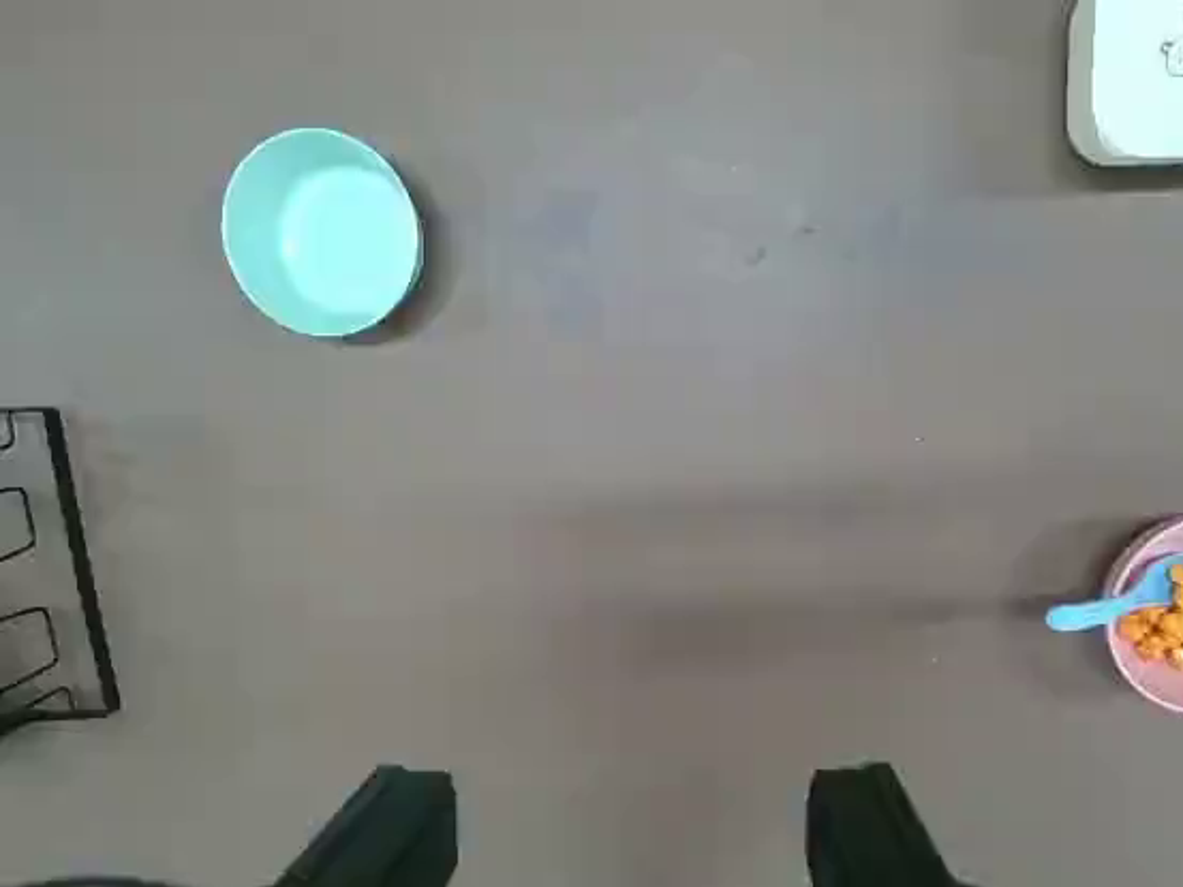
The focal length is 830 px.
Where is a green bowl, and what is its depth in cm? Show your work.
Location: (321, 219)
Opposite edges: (321, 129), (321, 336)
Size in the image = 336 − 129 = 207 px
Actual size ≈ 12.3 cm
Distance = focal length × actual size ÷ size in the image = 830 × 12.3 ÷ 207 = 49.3 cm
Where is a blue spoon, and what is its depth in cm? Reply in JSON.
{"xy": [1158, 588], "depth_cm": 55.6}
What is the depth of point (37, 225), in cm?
54.3
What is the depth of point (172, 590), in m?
0.60
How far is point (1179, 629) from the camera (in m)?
0.56
